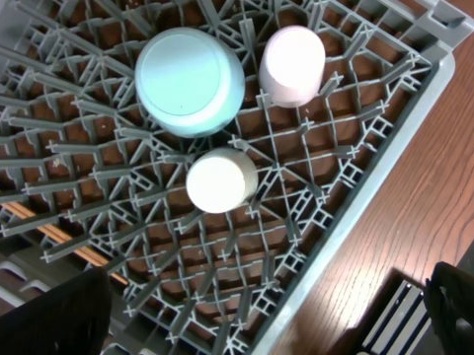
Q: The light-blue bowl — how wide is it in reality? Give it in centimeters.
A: approximately 11.2 cm
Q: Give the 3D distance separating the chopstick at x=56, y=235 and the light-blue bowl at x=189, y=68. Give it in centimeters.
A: approximately 28.4 cm
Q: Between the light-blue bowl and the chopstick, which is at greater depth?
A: the chopstick
